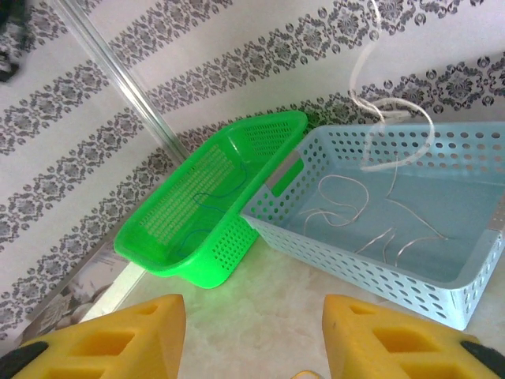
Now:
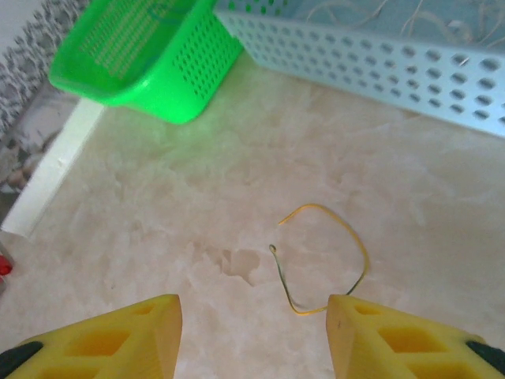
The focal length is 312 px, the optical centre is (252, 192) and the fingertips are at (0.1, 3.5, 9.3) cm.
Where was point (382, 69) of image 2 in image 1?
[353, 268]
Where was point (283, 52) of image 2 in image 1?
[288, 245]
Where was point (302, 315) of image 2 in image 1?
out of view
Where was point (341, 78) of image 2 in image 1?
[329, 267]
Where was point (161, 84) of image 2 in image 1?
[199, 262]
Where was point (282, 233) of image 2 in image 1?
out of view
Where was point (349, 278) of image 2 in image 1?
out of view
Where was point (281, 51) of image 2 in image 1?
[286, 244]
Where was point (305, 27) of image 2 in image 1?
[301, 237]
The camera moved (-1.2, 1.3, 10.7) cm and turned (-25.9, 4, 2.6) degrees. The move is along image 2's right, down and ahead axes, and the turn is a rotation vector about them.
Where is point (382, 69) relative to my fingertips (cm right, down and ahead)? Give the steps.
Same point in image 1: (353, 268)
Lens distortion: small
Without the rotation = (353, 268) rotated by (25.9, -4, -2.6) degrees = (329, 120)
Shift in x = 329 − 382 = -53 px
Pixels from centre = 329 − 252 = 77 px
Depth = (focal length × move right − pixels from centre × move ahead) / shift = (312 × (-1.2) − 77 × 10.7) / (-53) = (-374.4 − 823.9) / (-53) = -1198.3 / (-53) = 22.6 cm
Right of the camera ≈ 9.5 cm
Down from the camera ≈ -9.1 cm
Offset = (right, down, depth) − fingertips = (9.5, -9.1, 22.6) − (0.1, 3.5, 9.3) = (9.4, -12.6, 13.3) cm
Would the fingertips close on that exact spot? no
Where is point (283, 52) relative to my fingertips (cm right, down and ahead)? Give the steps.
Same point in image 1: (288, 245)
Lens distortion: small
Without the rotation = (288, 245) rotated by (25.9, -4, -2.6) degrees = (266, 100)
Shift in y = 100 − 52 = 48 px
Pixels from centre = 100 − 192 = -92 px
Depth = (focal length × move down − pixels from centre × move ahead) / shift = (312 × 1.3 − (-92) × 10.7) / 48 = (405.6 − (-984.4)) / 48 = 1390 / 48 = 29.0 cm
Right of the camera ≈ 2.9 cm
Down from the camera ≈ -13.2 cm
Offset = (right, down, depth) − fingertips = (2.9, -13.2, 29.0) − (0.1, 3.5, 9.3) = (2.8, -16.7, 19.7) cm
Would the fingertips close on that exact spot? no
